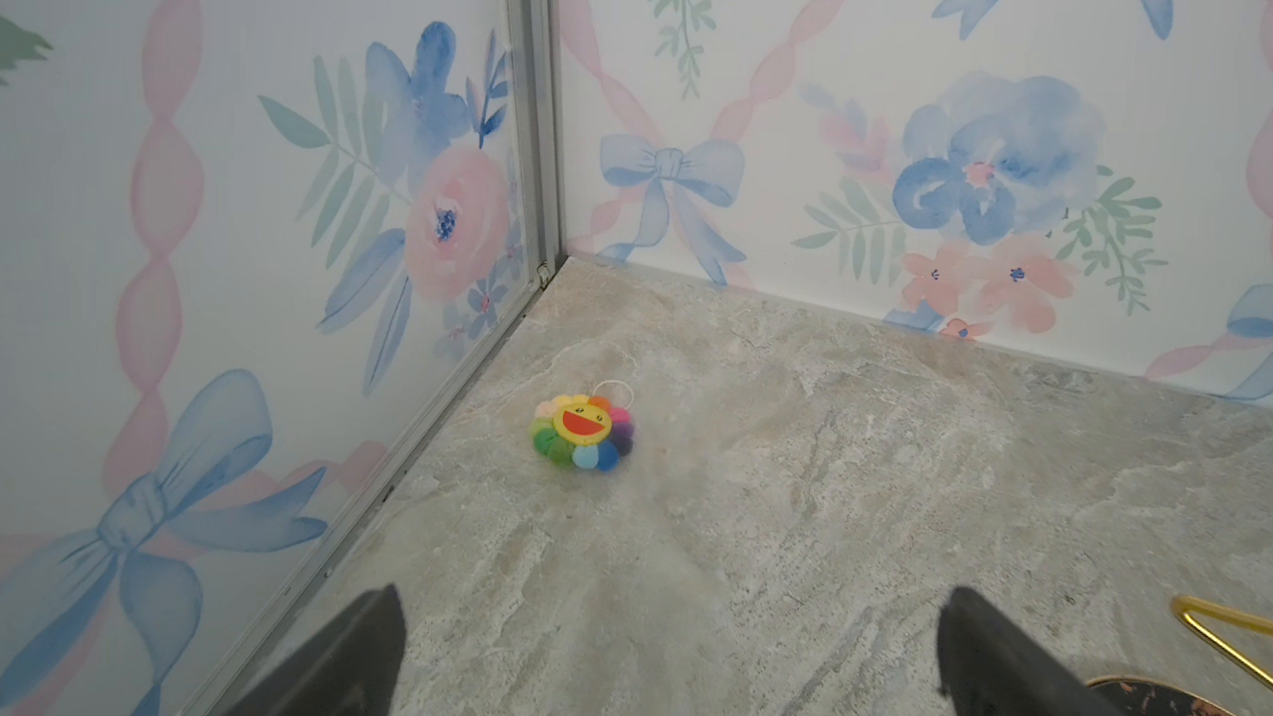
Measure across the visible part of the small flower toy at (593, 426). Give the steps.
Real size ≈ 7.0 cm
Opposite edges: (530, 433), (633, 423)
Apparent size = √((633 - 530)² + (433 - 423)²) = 103 px
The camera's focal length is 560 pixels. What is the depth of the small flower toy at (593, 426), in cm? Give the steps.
Distance = focal length · real size / apparent size = 560 · 7.0 / 103 = 38.1 cm
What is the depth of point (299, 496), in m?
0.35
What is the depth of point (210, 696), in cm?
28.2
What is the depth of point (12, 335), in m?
0.20
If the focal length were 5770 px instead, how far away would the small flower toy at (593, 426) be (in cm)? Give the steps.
Distance = focal length · real size / apparent size = 5770 · 7.0 / 103 = 392.1 cm
